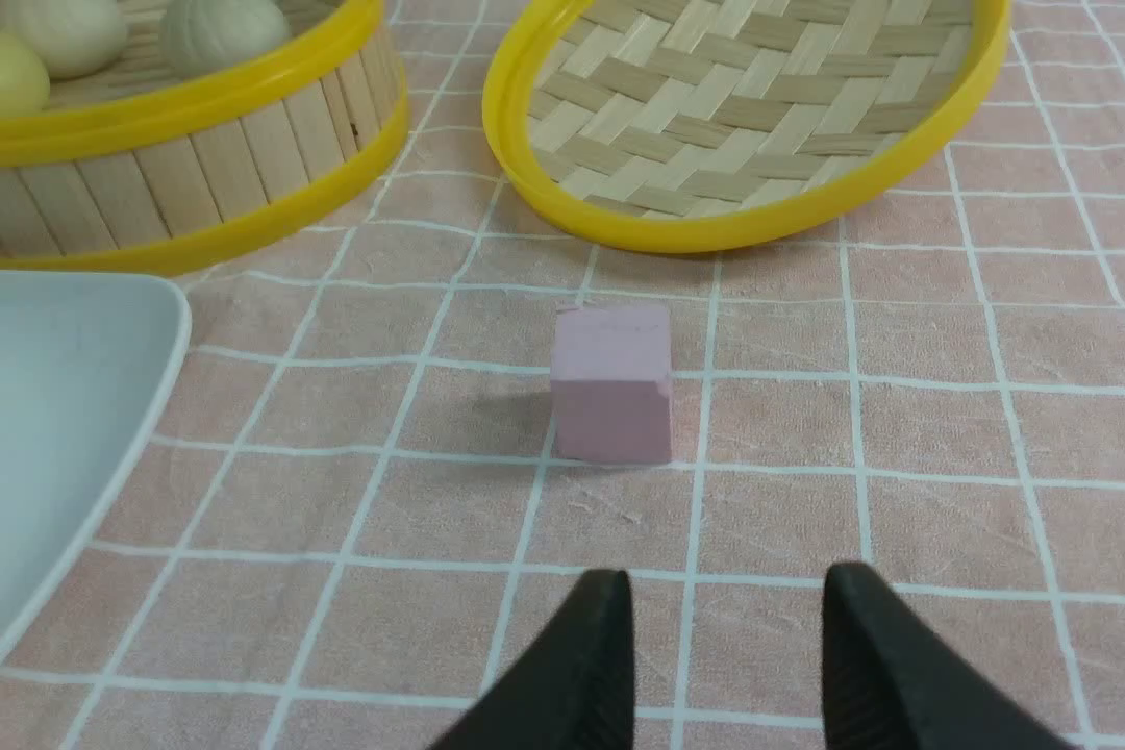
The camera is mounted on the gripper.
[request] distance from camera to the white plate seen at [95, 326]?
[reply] Looks like 32.3 cm.
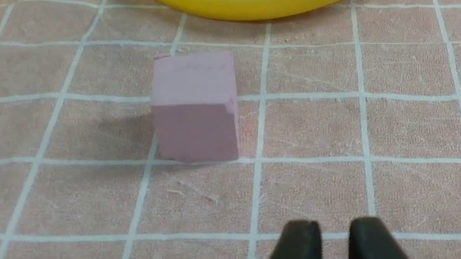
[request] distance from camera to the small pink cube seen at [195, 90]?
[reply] Looks like 27.1 cm.
